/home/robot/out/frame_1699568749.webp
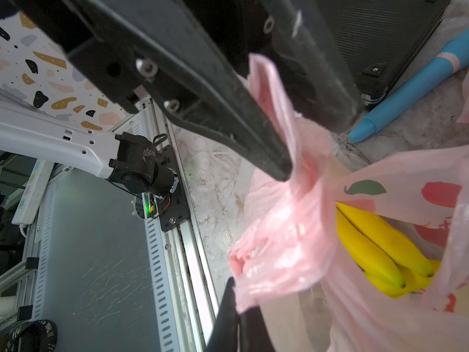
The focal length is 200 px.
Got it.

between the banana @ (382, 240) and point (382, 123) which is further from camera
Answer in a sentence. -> I think point (382, 123).
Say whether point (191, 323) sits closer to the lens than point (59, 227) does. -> yes
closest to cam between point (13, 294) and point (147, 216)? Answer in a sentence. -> Point (147, 216) is the nearer one.
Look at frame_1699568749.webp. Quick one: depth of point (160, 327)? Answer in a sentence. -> Point (160, 327) sits about 36.6 cm away.
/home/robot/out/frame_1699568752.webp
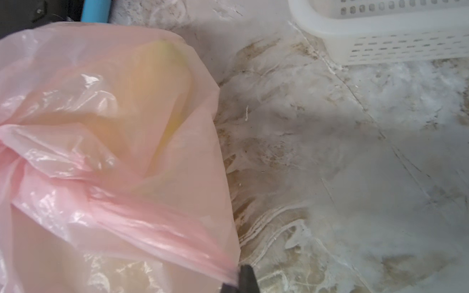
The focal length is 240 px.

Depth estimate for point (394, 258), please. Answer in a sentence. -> It's roughly 20.5 cm from the lens.
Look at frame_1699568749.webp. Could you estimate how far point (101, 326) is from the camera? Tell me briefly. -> About 41.6 cm.
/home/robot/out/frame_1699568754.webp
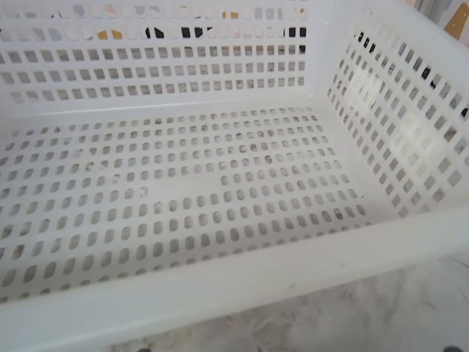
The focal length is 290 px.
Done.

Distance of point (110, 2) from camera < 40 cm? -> yes
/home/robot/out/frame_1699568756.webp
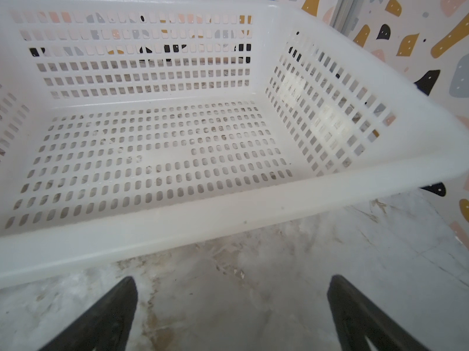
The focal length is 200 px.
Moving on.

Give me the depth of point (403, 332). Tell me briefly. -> 6.3 cm.
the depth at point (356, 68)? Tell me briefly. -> Approximately 16.7 cm.
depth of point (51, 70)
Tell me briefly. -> Approximately 21.9 cm.
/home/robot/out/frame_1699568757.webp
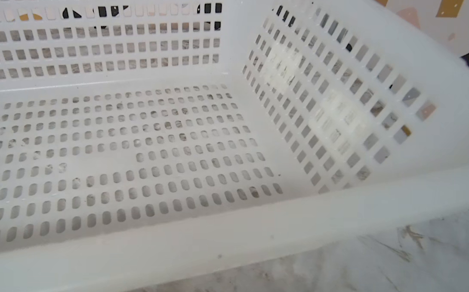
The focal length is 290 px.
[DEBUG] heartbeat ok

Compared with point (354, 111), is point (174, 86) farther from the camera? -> yes
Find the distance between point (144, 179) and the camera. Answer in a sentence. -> It's roughly 19.9 cm from the lens.
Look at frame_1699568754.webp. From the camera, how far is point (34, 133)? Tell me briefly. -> Somewhere near 27.5 cm.
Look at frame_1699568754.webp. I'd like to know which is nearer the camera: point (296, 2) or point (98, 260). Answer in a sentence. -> Point (98, 260) is closer to the camera.
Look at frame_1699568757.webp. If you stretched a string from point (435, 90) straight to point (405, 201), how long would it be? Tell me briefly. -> ~9.0 cm
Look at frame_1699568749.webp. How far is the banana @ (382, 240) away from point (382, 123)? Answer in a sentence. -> They're about 18.5 cm apart.
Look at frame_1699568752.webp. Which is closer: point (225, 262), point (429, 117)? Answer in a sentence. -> Point (225, 262) is in front.
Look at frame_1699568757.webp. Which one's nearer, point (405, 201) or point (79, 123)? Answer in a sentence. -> Point (405, 201) is closer.
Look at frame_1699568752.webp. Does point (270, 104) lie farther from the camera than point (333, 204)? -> yes
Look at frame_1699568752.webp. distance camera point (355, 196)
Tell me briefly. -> 22.5 cm from the camera.
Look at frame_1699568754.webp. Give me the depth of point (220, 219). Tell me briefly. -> 20.3 cm from the camera.
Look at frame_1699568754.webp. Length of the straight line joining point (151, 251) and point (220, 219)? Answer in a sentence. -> They're about 4.5 cm apart.
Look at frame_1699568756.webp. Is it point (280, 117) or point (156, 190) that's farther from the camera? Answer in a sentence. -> Point (280, 117) is further away.
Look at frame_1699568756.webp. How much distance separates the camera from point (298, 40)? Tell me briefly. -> Estimated at 22.9 cm.
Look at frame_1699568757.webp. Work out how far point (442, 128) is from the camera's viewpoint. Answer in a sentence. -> It's roughly 15.5 cm from the lens.
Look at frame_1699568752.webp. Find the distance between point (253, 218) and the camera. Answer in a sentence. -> That's 25.0 cm.
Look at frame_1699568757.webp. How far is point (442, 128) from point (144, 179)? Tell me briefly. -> Approximately 16.8 cm.
